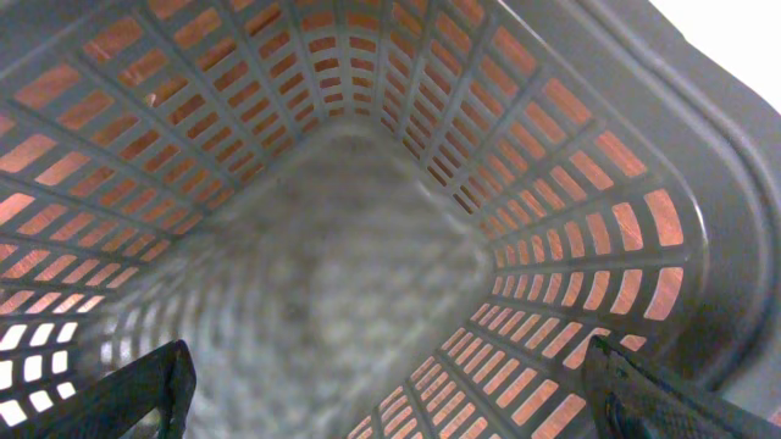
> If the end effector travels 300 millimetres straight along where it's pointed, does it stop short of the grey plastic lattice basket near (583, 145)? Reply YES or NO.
NO
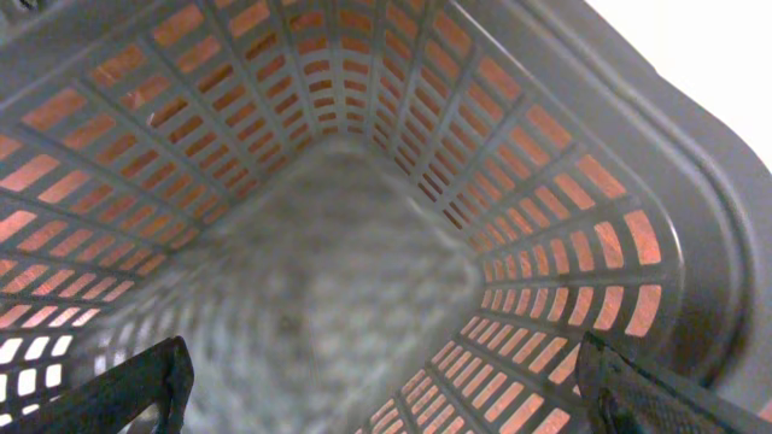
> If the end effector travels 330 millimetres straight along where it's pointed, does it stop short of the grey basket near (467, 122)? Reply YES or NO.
NO
